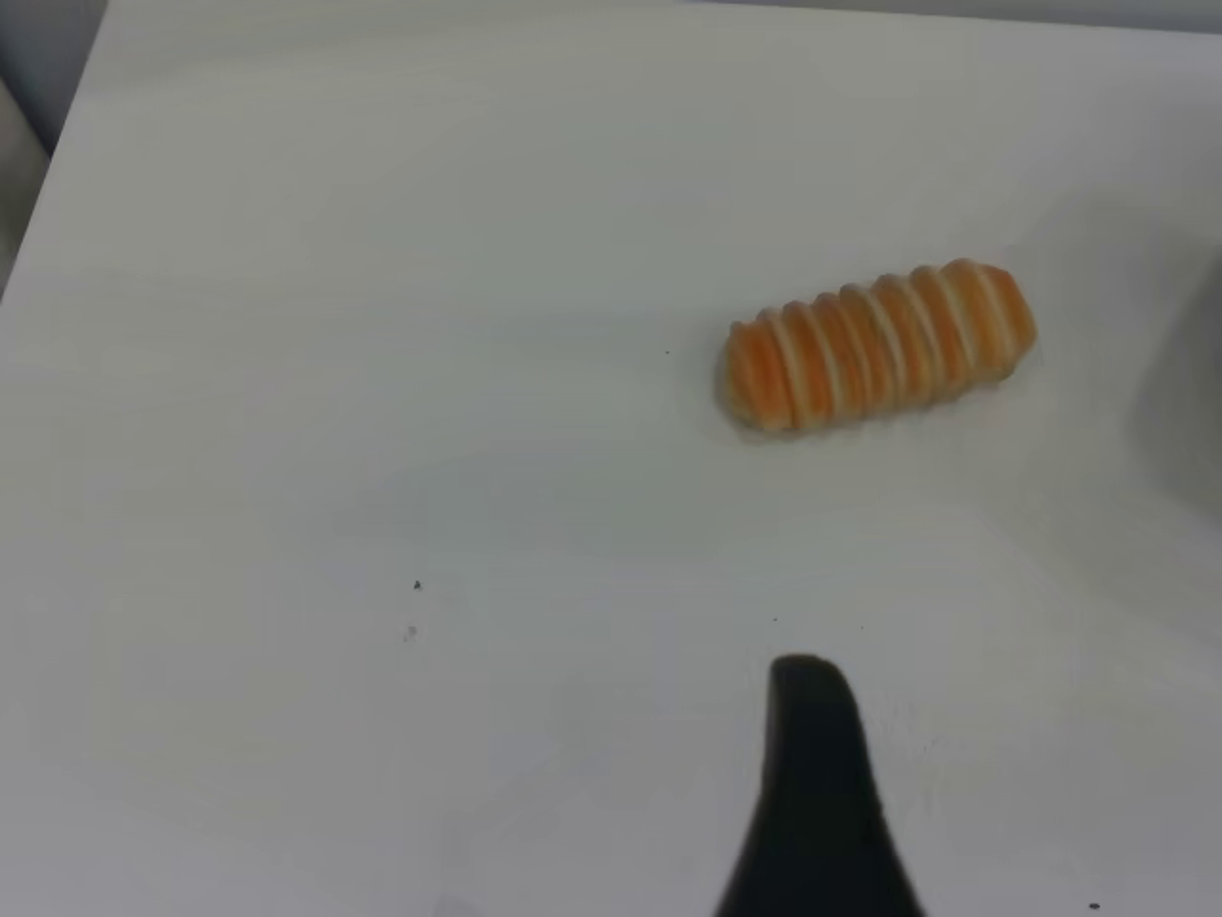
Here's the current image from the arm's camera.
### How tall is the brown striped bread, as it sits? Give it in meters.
0.040

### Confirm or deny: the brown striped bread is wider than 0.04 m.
Yes.

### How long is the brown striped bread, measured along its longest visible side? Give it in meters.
0.145

